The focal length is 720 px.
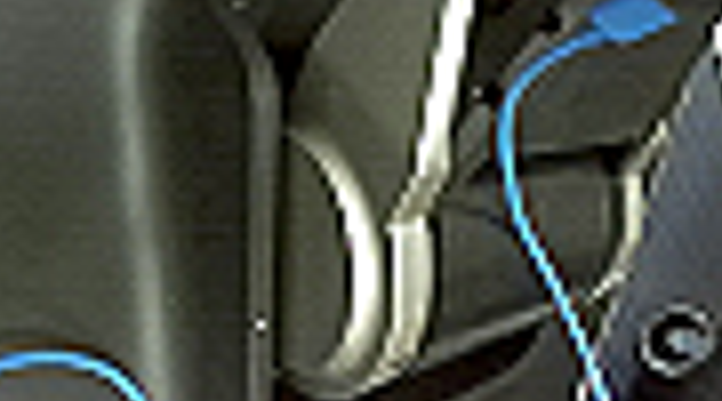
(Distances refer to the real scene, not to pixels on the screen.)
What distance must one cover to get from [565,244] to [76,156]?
0.659 ft

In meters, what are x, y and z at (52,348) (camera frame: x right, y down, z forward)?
(-0.112, 0.054, 0.273)

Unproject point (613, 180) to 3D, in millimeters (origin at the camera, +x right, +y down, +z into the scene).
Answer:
(120, -9, 331)

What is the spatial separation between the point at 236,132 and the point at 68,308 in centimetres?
9.0

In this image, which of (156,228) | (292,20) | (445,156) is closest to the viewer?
(445,156)

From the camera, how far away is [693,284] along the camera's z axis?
4.551 feet

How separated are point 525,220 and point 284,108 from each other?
10.6cm

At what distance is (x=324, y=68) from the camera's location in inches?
10.61

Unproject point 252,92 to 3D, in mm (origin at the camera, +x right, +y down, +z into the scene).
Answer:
(-38, -39, 265)

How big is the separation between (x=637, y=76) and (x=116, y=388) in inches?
9.69

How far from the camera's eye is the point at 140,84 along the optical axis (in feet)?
0.918

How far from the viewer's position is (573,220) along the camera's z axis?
1.034 ft

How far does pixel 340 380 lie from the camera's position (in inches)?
10.91

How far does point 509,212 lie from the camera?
28.5 centimetres

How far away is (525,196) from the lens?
0.291 metres

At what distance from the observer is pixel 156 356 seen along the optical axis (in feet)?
0.973

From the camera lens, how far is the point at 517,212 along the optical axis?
0.903ft

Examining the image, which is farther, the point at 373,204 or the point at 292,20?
the point at 292,20

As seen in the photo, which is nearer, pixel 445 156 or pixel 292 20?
pixel 445 156

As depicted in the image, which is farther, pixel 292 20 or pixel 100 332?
pixel 292 20

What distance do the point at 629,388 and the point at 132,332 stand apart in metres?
1.215

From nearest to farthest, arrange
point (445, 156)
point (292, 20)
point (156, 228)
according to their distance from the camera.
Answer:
point (445, 156)
point (156, 228)
point (292, 20)

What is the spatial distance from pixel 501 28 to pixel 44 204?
0.562ft
